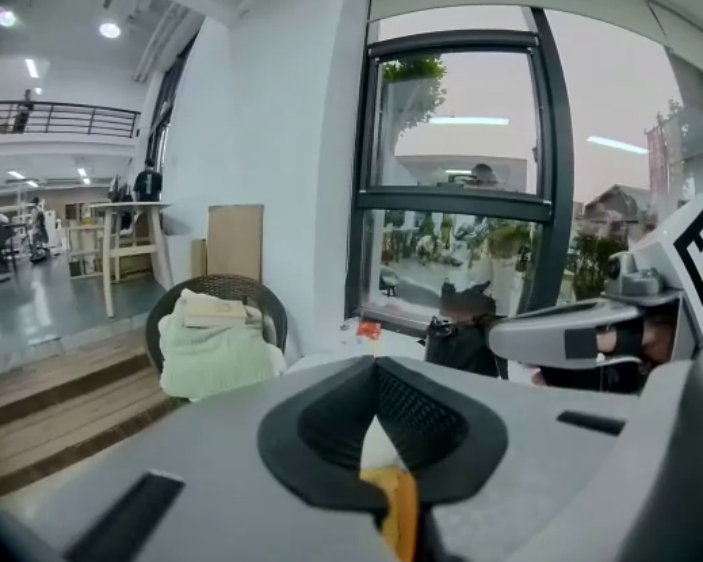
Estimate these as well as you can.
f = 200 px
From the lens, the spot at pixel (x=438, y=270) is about one hundred six centimetres away.
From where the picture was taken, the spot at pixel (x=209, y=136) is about one hundred ten centimetres away.
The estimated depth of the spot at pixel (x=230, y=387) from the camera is fifty-four centimetres.
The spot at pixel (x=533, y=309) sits sixty-nine centimetres from the camera.
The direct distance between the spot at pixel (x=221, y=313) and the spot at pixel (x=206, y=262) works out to eighty-six centimetres.
